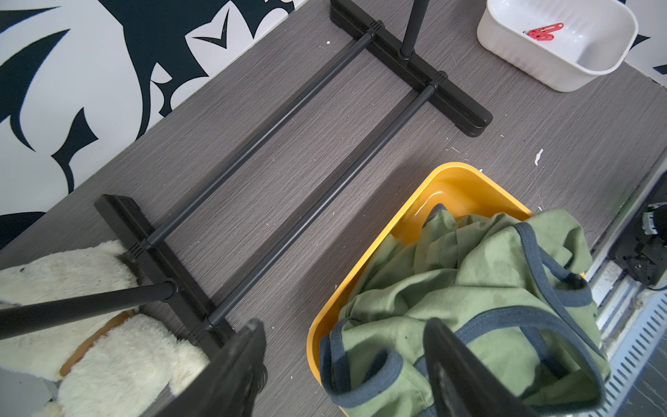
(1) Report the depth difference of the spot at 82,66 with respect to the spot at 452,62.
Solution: Roughly -135 millimetres.
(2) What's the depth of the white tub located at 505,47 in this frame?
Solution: The white tub located at 505,47 sits about 444 millimetres away.
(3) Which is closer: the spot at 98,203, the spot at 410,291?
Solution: It looks like the spot at 410,291 is nearer.
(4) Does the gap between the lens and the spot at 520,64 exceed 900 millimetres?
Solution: No
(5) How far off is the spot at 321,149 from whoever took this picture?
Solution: Around 435 millimetres.
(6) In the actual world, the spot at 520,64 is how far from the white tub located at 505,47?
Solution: They're about 45 millimetres apart.
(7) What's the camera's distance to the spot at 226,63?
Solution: 491 millimetres from the camera.
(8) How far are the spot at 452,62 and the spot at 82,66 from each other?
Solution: I get 622 millimetres.
